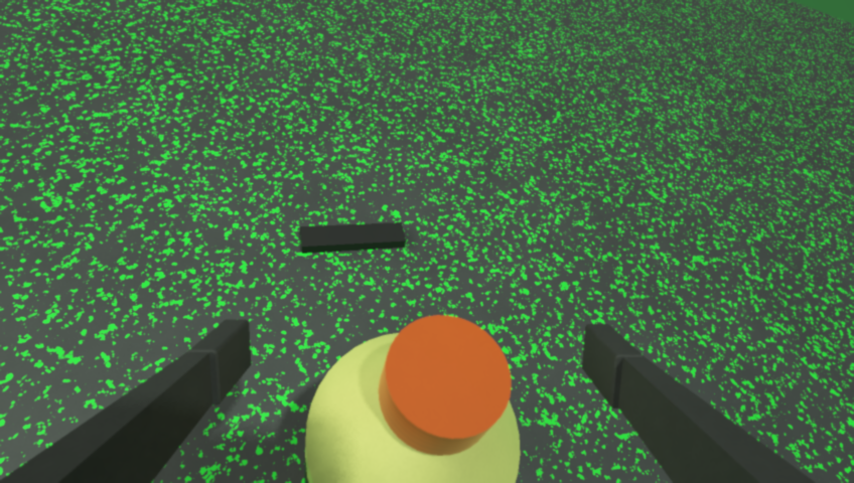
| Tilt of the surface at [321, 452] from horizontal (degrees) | 54 degrees |
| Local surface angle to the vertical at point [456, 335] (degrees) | 90 degrees |
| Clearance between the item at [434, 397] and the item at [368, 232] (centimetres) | 10.7 cm |
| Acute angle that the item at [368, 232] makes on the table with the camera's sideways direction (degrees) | 13 degrees |
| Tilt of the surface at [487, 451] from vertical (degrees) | 35 degrees |
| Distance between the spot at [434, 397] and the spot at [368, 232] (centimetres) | 20.1 cm |
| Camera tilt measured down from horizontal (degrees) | 49 degrees |
